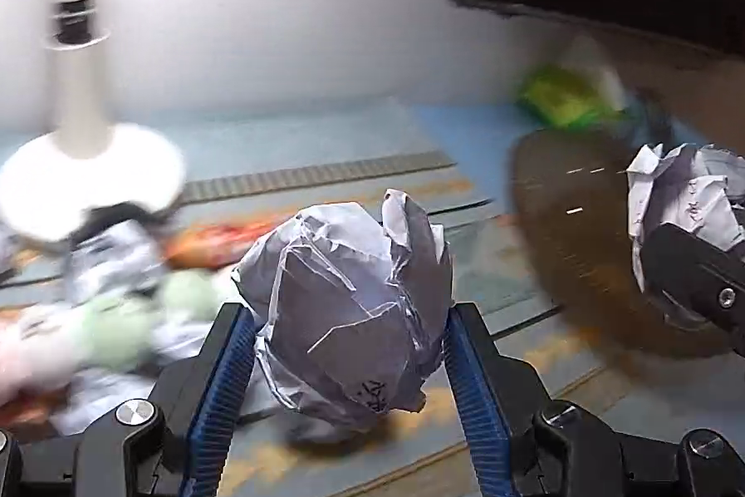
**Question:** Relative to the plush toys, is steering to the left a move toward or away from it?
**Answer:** toward

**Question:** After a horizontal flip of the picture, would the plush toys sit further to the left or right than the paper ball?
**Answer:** right

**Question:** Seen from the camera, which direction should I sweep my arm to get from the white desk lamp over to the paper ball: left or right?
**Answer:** right

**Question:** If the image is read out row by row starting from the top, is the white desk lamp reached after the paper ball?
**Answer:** no

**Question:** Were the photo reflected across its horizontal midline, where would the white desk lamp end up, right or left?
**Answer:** left

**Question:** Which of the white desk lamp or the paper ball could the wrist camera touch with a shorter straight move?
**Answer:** the paper ball

